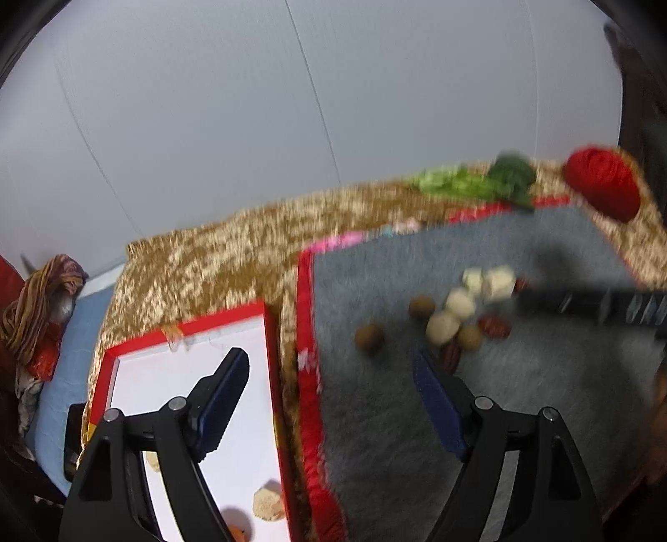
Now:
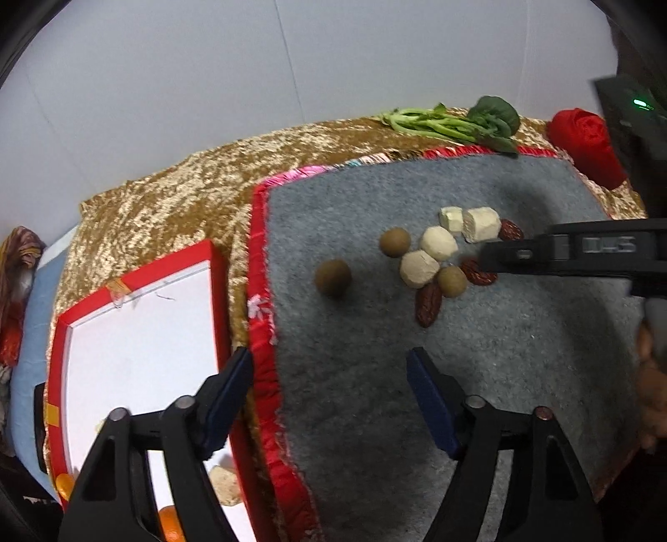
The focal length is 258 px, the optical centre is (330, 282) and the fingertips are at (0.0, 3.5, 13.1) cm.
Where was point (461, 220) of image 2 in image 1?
[480, 282]
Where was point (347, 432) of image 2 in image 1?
[376, 463]
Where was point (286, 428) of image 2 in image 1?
[326, 459]
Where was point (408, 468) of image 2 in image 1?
[425, 494]
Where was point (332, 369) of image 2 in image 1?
[367, 413]
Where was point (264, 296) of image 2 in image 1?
[311, 351]
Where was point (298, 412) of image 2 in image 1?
[337, 447]
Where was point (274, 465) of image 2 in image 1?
[313, 488]
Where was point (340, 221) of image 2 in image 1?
[375, 287]
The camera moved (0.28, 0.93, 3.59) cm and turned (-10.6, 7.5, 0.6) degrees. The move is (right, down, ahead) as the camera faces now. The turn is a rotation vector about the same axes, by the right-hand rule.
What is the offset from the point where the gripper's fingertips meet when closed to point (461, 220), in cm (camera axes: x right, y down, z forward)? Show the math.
In image 1: (480, 282)
Lens distortion: too large to triangulate
Estimated depth ≈ 17.6 cm
Right of the camera ≈ 10.0 cm
Down from the camera ≈ -4.7 cm
From the fingertips = (right, down, depth) − fingertips = (10.0, -4.7, 17.6) − (0.0, 3.5, 13.1) = (10.0, -8.2, 4.5) cm
Would closing now pinch that exact spot? no
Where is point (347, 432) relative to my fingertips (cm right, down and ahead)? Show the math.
In image 1: (376, 463)
Lens distortion: too large to triangulate
Estimated depth ≈ 12.4 cm
Right of the camera ≈ 0.9 cm
Down from the camera ≈ 8.2 cm
From the fingertips = (right, down, depth) − fingertips = (0.9, 8.2, 12.4) − (0.0, 3.5, 13.1) = (0.9, 4.7, -0.7) cm
Would closing now pinch that exact spot? no
